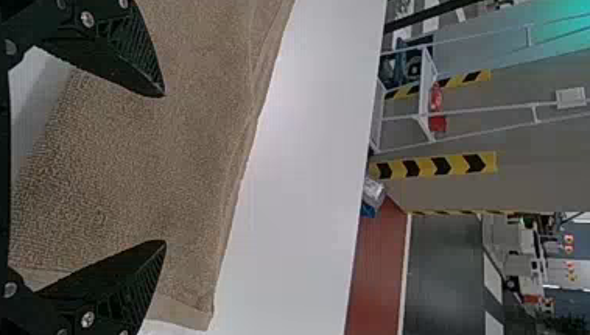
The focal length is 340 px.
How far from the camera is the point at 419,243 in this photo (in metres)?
3.258

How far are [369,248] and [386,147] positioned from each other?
0.724 metres

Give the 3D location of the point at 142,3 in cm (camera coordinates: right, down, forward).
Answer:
(-11.7, -12.5, 25.5)

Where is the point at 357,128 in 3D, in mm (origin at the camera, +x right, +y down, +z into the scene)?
(100, -63, 547)

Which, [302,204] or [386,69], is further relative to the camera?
[386,69]

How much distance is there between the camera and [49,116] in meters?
0.205

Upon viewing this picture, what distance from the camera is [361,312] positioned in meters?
2.230

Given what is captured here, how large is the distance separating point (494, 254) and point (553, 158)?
5.539 meters

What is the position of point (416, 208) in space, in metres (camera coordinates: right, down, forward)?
(0.991, 0.330, 2.760)

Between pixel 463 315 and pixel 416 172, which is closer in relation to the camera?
pixel 416 172

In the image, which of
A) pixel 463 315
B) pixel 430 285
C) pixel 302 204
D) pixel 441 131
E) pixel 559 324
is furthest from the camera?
pixel 559 324

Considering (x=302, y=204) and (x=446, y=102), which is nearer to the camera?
(x=302, y=204)

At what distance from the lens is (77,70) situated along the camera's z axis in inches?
8.39

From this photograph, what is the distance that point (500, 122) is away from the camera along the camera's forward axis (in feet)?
6.596

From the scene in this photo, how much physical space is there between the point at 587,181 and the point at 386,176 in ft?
3.639

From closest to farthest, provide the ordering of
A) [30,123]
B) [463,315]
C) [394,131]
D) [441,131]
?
1. [30,123]
2. [441,131]
3. [394,131]
4. [463,315]

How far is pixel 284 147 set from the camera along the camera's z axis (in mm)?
394

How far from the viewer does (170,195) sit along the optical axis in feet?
0.818

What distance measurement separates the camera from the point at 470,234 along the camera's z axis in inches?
202.67

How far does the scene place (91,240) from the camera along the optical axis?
0.207 metres

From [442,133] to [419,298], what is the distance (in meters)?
1.781

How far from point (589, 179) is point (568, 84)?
543mm

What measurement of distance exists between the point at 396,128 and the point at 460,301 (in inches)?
121.11
